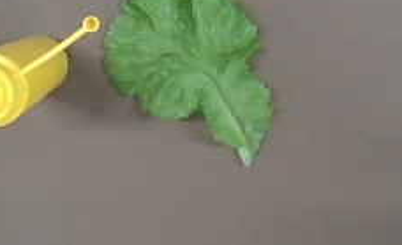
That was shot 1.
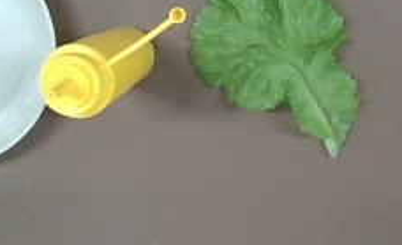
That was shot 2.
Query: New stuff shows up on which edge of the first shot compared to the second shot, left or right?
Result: right
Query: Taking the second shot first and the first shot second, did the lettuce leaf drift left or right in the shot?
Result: left
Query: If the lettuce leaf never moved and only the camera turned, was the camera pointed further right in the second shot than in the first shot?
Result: no
